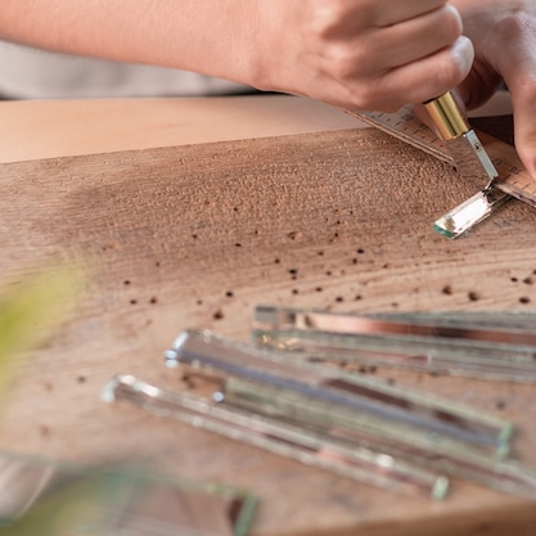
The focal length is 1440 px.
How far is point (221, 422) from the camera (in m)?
0.466
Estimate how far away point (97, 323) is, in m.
0.515
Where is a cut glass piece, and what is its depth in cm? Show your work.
Location: (336, 397)
Opposite edges: (166, 354), (508, 446)
Size in pixels = sqrt((508 - 166)^2 + (446 - 354)^2) = 354 px
True size ≈ 11.5 cm
Depth = focal length * true size / size in pixels = 1440 * 11.5 / 354 = 46.8 cm
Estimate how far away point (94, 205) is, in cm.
58.7
